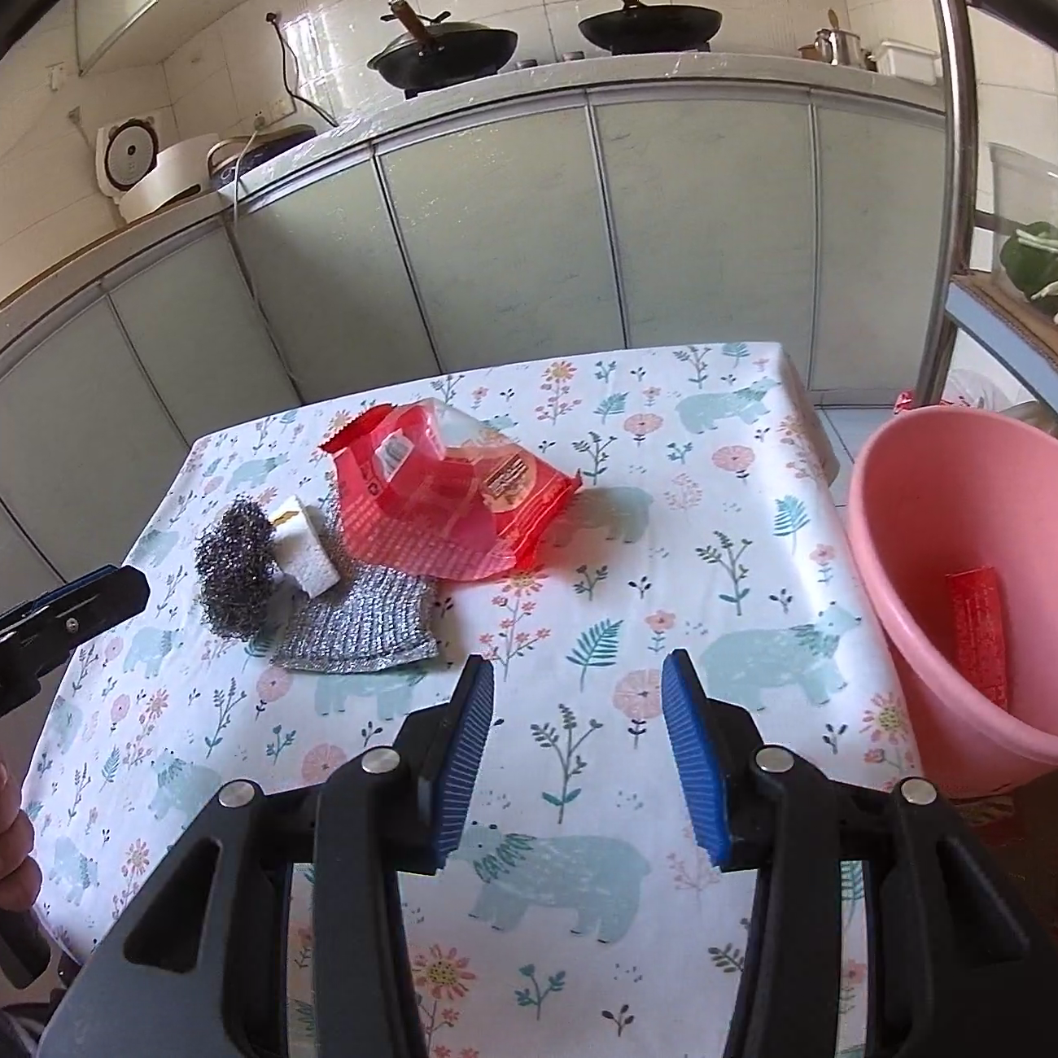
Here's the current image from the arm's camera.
[request] Can I get the width of the red snack wrapper? Report lengths in centimetres.
[reply] Looks like 7.8 cm.
[request] distance from the red snack wrapper near column 446, row 496 to the white sponge block near column 307, row 554? Report lengths in centimetres.
[reply] Around 7.8 cm, point to point.
